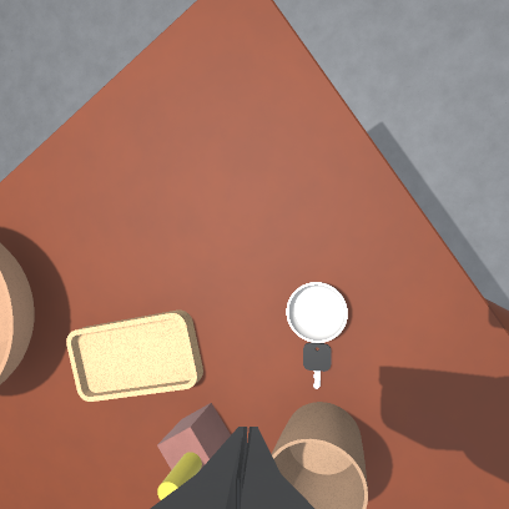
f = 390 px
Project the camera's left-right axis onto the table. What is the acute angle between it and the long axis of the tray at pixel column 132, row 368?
12°
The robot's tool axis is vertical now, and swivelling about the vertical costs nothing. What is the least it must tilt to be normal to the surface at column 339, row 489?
86°
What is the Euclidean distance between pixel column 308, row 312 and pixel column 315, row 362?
5 cm
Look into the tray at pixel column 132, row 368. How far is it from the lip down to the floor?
1 cm
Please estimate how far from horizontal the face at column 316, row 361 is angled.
0°
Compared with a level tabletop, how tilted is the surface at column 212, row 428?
90°
